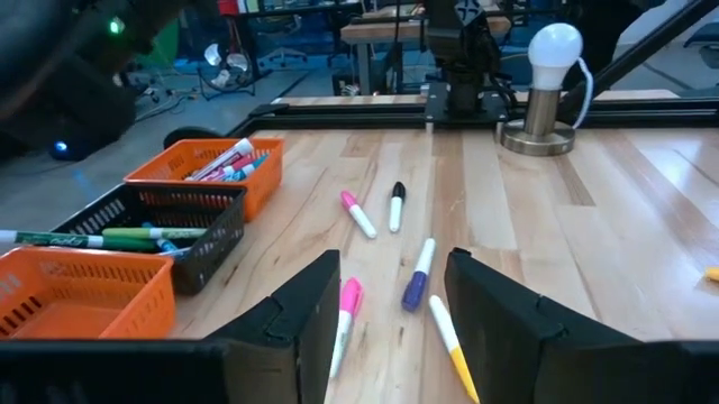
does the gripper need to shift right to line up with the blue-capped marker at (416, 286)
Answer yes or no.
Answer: yes
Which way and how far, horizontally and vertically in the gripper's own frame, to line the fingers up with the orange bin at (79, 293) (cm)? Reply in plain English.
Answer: The alignment correction needed for the orange bin at (79, 293) in the tool frame is 25.0 centimetres left and 11.9 centimetres down.
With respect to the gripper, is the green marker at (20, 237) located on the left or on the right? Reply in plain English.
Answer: From what I can see, left.
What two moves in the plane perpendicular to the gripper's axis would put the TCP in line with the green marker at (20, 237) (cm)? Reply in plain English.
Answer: Shift 30.9 centimetres left and 7.8 centimetres down.
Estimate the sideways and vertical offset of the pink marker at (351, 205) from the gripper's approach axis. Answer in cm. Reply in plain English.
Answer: Move the gripper 2.3 centimetres left and 8.0 centimetres down.
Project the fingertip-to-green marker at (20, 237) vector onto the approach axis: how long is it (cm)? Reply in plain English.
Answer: Close to 18.8 centimetres.
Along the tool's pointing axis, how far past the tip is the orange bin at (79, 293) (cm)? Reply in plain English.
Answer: 16.3 centimetres in the pointing direction.
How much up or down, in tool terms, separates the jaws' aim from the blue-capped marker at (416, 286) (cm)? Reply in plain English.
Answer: You need 10.3 centimetres down.
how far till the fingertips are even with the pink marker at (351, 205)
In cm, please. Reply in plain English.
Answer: Around 27.6 centimetres forward.
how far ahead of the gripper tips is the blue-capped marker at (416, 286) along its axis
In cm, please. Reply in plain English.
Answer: Roughly 15.1 centimetres.
